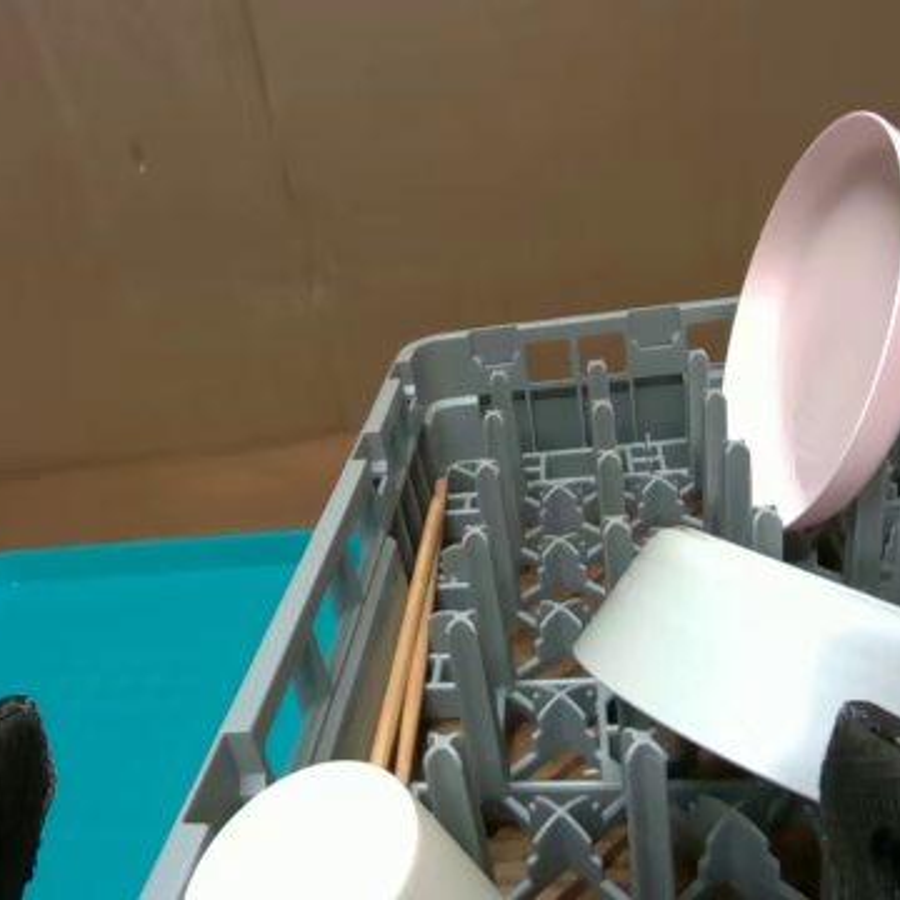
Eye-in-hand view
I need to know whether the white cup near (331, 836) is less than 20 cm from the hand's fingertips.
Yes
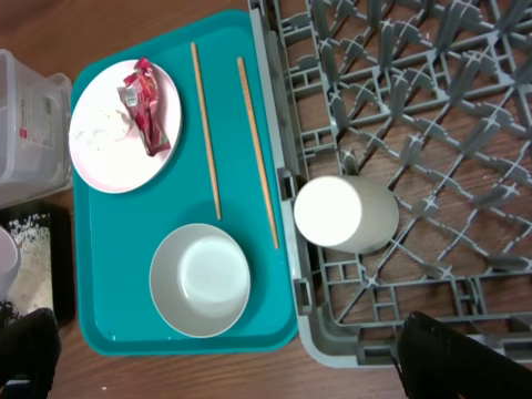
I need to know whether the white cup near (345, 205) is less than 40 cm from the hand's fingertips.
Yes
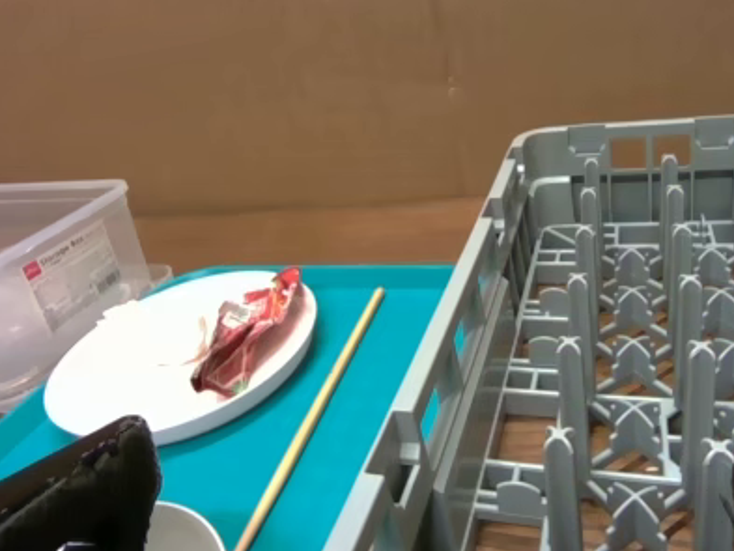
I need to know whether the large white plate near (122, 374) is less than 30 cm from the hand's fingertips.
No
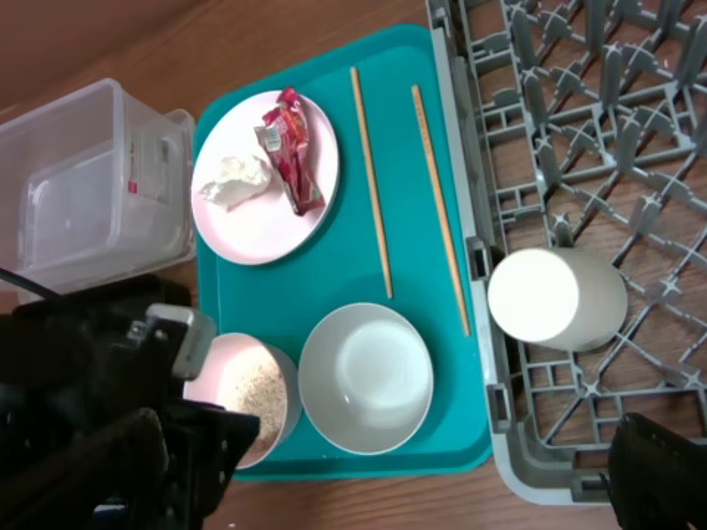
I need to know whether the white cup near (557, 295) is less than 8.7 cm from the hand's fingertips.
No
